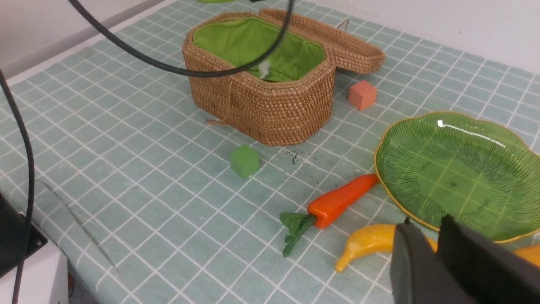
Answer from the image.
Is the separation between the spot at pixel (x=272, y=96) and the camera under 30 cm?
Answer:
no
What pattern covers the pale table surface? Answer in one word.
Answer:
Grid
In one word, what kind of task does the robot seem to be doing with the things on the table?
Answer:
Tidying
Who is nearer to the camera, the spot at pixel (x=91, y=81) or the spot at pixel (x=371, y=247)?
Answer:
spot at pixel (x=371, y=247)
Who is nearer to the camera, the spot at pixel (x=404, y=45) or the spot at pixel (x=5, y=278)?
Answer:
spot at pixel (x=5, y=278)
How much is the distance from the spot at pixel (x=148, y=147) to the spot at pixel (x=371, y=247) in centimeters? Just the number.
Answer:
42
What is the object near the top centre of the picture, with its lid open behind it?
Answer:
It is a brown woven basket with a green lining.
